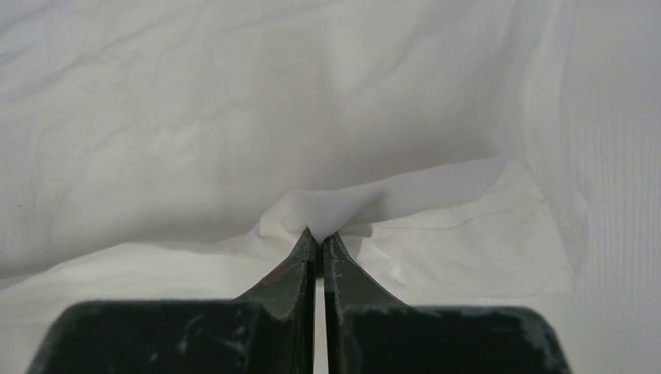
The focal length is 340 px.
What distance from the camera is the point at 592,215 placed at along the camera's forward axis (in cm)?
24.3

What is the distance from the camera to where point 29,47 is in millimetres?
309

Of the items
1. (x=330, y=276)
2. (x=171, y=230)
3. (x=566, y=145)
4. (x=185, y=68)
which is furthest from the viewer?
(x=171, y=230)

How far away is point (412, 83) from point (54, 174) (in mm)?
344

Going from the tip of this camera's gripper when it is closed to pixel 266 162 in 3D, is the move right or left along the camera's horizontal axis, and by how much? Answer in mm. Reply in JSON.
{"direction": "left", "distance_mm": 49}

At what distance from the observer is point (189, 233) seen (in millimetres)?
306

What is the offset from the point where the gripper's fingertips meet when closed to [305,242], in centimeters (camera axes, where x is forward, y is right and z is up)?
(-2.8, -0.5, 0.1)

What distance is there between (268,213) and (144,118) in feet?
0.46

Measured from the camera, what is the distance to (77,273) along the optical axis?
1.083ft

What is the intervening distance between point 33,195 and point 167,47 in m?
0.21

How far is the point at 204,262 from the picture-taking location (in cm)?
30.2

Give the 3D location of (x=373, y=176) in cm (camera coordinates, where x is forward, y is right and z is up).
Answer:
(26.9, 3.4, 1.0)

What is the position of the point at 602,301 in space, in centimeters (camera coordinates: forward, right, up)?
(25.0, 20.4, -8.4)

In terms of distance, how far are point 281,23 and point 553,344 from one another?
0.28 metres

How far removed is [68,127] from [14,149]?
70 mm

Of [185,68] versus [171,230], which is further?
[171,230]

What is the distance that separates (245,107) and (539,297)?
276 millimetres

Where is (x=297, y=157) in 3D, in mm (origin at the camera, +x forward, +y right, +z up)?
(277, -27, 26)

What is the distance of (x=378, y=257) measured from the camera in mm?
260

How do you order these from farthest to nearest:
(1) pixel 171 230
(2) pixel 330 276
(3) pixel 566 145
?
(1) pixel 171 230 > (3) pixel 566 145 > (2) pixel 330 276

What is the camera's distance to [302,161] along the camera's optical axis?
0.28 metres

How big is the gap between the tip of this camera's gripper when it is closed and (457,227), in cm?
14.2

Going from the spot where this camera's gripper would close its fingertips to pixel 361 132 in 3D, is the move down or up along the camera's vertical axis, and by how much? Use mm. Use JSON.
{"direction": "up", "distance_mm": 65}

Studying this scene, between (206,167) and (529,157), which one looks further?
(206,167)

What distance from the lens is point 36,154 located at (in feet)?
1.07

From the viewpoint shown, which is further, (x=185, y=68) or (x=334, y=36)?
(x=185, y=68)

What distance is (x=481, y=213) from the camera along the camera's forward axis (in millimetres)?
250
